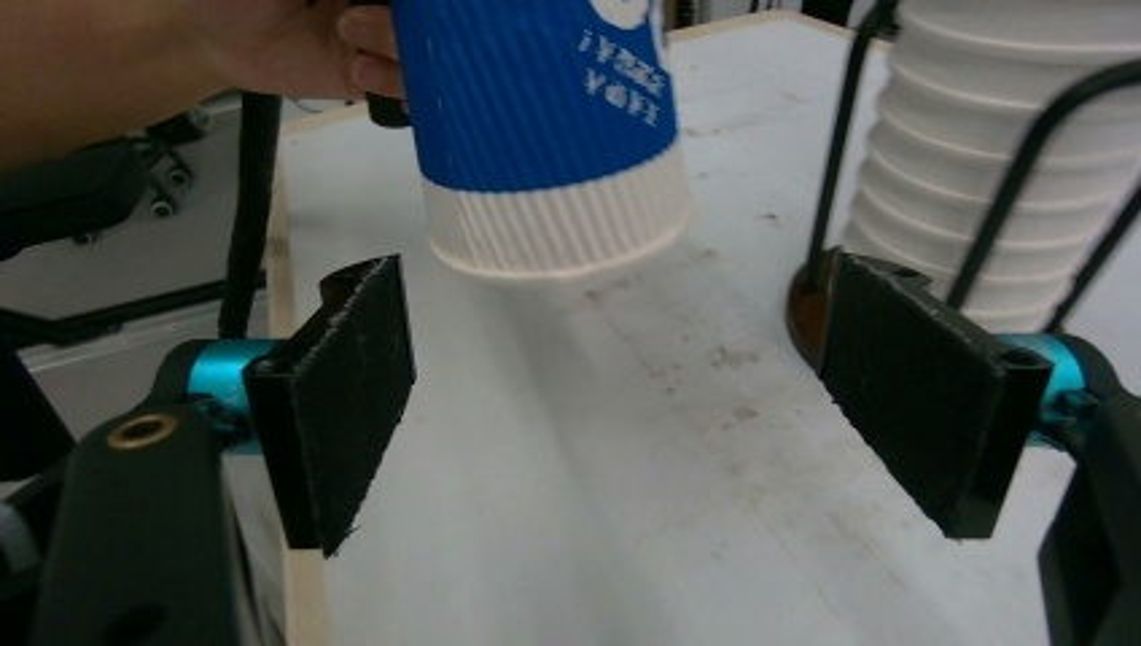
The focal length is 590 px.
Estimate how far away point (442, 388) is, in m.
0.254
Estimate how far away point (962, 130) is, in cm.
17.0
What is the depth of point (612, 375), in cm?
25.0
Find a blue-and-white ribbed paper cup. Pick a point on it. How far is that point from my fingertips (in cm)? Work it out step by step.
Where the fingertips would meet: pixel (616, 356), depth ≈ 11.2 cm
Blue-and-white ribbed paper cup: pixel (536, 74), depth ≈ 11.7 cm
Forward = object depth - fingertip depth = 11.7 - 11.2 = 0.5 cm
Right of the fingertips ≈ -1.6 cm
Down from the fingertips ≈ -5.6 cm
Total distance = √(forward² + right² + down²) = √(0.5² + (-1.6)² + (-5.6)²) = 5.8 cm
